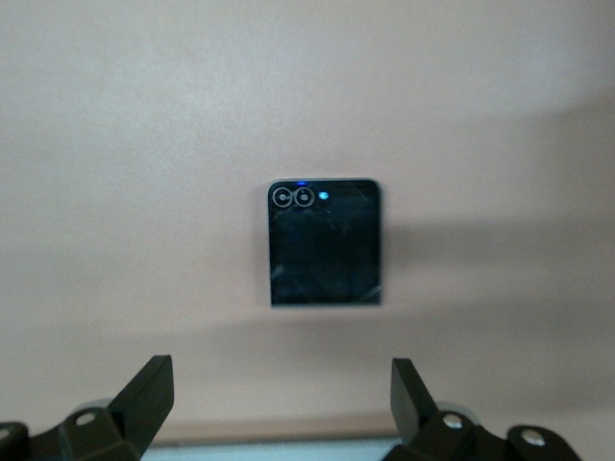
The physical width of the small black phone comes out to 7.1 centimeters.
